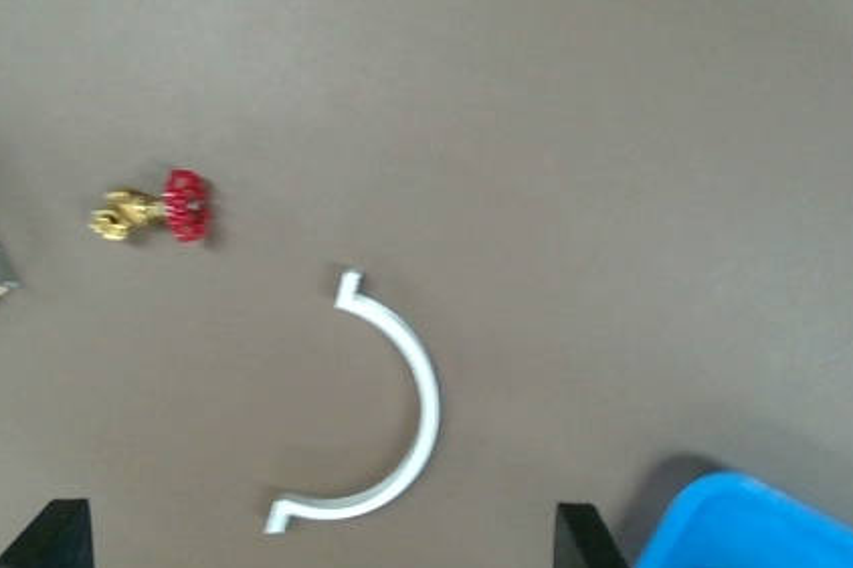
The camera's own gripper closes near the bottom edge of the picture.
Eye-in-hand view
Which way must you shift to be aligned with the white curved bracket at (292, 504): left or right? Left for the white curved bracket at (292, 504).
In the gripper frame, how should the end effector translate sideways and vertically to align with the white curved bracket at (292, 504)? You'd move 4.8 cm to the left and 15.6 cm down.
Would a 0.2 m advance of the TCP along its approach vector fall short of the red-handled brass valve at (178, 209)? yes
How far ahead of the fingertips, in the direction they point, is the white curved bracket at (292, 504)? That'd be 38.6 cm.
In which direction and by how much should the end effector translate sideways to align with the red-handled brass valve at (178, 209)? About 12.1 cm to the left, I think.
